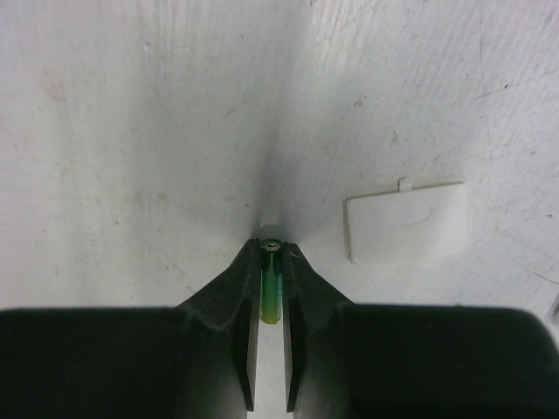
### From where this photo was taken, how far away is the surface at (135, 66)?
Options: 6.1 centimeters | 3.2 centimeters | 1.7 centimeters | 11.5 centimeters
11.5 centimeters

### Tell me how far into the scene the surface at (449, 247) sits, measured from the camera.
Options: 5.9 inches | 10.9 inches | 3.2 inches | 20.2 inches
5.9 inches

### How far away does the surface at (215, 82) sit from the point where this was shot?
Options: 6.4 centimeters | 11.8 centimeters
11.8 centimeters

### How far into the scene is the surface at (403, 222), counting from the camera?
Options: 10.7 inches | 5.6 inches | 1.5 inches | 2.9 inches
5.6 inches

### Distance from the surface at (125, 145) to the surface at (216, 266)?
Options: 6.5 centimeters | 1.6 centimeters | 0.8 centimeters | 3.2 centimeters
6.5 centimeters

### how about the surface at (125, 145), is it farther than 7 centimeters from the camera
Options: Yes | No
Yes

